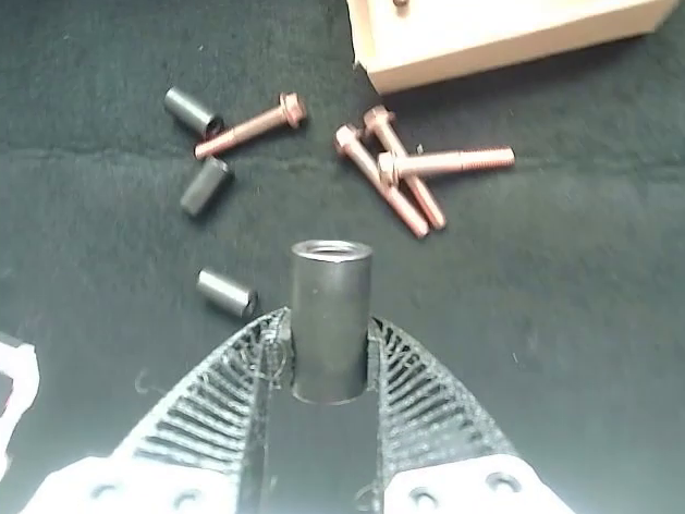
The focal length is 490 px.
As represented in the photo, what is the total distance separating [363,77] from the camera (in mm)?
301

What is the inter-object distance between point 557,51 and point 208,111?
20.2 centimetres

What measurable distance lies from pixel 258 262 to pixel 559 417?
0.642ft

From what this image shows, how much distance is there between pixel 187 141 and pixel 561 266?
0.791ft

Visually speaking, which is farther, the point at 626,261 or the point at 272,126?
the point at 272,126

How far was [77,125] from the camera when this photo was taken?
1.117 ft

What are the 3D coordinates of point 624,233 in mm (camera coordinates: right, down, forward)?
(152, -13, 269)

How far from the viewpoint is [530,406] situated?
0.277 m

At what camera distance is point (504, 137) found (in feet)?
0.931

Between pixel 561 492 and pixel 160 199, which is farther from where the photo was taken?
pixel 160 199

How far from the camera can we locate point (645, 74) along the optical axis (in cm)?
26.7

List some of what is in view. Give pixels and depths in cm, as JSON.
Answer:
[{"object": "sleeve", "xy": [331, 289], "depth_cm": 11.4}]

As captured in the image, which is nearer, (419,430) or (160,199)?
(419,430)

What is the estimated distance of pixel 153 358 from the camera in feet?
1.085

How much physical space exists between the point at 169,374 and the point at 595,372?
257mm

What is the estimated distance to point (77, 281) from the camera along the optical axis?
1.124 ft

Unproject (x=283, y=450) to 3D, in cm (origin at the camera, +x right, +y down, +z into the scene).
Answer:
(-3.7, 12.0, 31.0)

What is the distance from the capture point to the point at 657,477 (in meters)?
0.261
